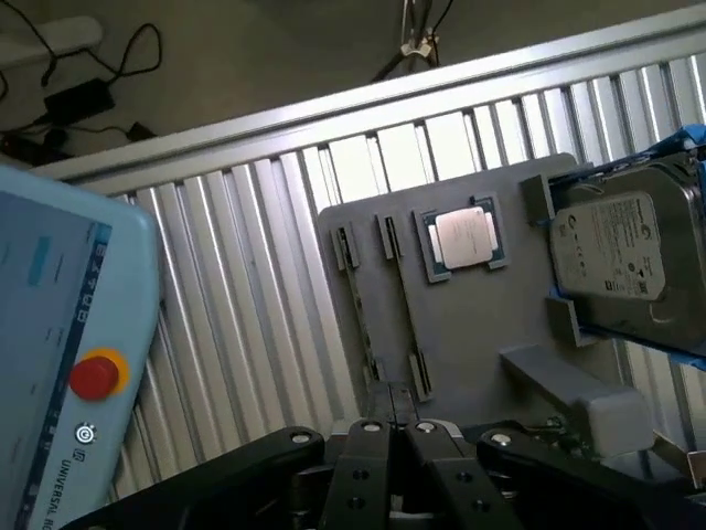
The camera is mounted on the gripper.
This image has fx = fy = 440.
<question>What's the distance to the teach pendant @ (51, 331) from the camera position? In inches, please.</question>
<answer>12.7</answer>
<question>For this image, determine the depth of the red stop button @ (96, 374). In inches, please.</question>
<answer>11.8</answer>
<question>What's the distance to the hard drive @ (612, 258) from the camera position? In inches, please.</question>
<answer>10.2</answer>
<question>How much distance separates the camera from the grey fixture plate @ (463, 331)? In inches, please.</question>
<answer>13.5</answer>
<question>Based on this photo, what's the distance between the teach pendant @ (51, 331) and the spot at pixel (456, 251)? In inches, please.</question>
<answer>12.2</answer>
